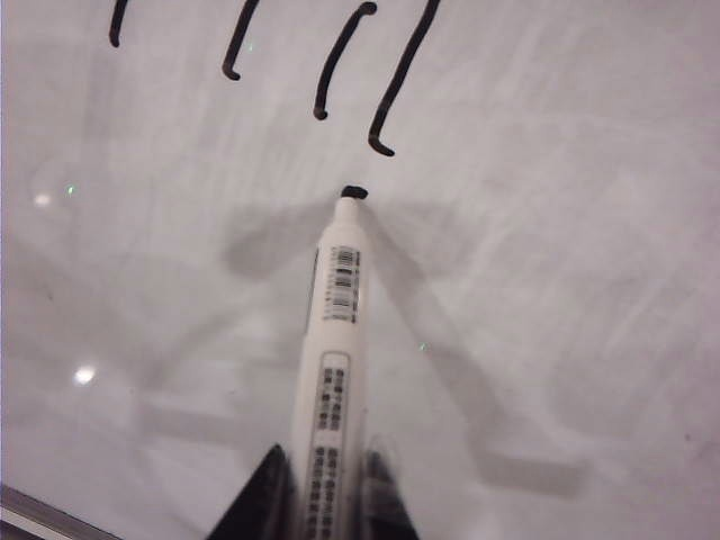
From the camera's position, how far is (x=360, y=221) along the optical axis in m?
0.162

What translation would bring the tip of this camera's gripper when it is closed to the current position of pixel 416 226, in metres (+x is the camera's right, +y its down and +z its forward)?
(0.025, -0.050, 0.064)

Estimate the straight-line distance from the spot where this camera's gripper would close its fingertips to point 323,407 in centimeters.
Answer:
1.1

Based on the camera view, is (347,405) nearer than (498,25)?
Yes

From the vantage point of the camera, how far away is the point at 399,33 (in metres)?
0.135

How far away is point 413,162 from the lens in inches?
5.92

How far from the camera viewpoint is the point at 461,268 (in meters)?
0.163

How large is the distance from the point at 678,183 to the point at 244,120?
0.407 ft

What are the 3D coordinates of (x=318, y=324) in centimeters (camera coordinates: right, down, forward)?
(-1.1, 1.3, 11.7)

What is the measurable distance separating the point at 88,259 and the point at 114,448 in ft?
0.342

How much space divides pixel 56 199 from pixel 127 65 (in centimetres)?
6.0

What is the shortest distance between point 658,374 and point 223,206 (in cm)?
15.2

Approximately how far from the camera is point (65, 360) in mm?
221

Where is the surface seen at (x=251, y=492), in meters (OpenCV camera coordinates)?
(-0.019, 0.036, 0.083)

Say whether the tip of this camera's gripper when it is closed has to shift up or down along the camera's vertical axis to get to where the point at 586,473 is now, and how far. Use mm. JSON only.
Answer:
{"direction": "down", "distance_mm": 39}

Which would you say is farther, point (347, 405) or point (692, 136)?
point (692, 136)

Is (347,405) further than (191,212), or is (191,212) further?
(191,212)

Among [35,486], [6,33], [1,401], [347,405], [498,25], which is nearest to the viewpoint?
[347,405]

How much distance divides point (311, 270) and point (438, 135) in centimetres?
6.2

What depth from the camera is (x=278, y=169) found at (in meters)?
0.160

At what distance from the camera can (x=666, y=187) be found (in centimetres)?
14.0

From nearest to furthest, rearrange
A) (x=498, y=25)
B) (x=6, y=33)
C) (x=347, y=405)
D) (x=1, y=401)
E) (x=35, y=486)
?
(x=347, y=405) < (x=498, y=25) < (x=6, y=33) < (x=1, y=401) < (x=35, y=486)

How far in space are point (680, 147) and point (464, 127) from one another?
56 millimetres

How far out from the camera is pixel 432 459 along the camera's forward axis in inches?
8.08

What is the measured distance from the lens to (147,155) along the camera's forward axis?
0.548 feet

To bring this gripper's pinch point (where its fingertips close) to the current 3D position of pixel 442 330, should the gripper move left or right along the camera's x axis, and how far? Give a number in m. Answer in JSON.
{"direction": "right", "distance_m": 0.035}

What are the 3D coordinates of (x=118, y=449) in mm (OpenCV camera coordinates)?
(-118, 86, 244)
